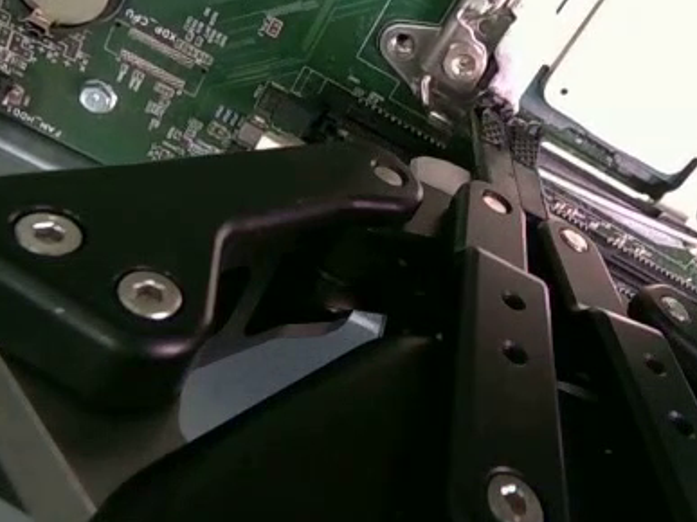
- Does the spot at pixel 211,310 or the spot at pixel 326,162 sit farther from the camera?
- The spot at pixel 326,162
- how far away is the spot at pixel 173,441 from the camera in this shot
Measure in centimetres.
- 7.5 centimeters
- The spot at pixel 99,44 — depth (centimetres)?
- 15.8 centimeters
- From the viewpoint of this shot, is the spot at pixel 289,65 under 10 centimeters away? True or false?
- False
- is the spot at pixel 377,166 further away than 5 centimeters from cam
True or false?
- True
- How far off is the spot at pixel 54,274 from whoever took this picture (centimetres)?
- 7.4 centimeters
